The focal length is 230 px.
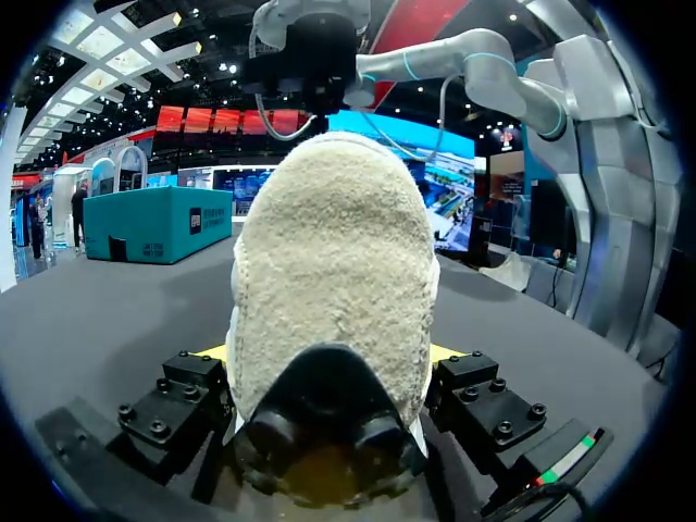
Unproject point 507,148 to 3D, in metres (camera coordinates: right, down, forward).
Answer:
(3.789, -2.526, 3.744)

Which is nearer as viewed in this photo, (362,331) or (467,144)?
(362,331)

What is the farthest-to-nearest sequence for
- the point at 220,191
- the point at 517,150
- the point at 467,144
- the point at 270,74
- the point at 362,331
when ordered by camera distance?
the point at 517,150, the point at 467,144, the point at 220,191, the point at 270,74, the point at 362,331

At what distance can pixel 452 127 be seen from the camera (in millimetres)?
4477

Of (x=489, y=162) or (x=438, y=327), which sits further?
(x=489, y=162)

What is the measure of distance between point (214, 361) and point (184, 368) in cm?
1.5

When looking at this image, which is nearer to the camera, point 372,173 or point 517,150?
point 372,173

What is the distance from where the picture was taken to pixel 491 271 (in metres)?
1.768

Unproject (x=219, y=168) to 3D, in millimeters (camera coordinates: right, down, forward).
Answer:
(-2936, -2218, 4705)

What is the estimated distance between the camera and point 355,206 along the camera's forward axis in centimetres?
7.3

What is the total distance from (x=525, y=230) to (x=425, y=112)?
4.371 metres

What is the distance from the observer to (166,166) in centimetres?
417.5

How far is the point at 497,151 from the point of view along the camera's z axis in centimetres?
401.5

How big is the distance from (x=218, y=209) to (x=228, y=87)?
5.942 m

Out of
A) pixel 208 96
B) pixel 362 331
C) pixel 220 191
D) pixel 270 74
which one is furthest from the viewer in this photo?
pixel 208 96

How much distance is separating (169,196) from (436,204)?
2.744m

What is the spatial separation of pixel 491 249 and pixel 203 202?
5073 mm

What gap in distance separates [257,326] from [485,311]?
0.273 m

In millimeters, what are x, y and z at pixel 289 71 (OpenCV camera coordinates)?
(-44, -165, 147)

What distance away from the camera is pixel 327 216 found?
7.2 centimetres

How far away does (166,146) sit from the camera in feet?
13.197

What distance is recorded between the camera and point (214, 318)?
0.193 metres

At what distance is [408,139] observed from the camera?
228.1cm
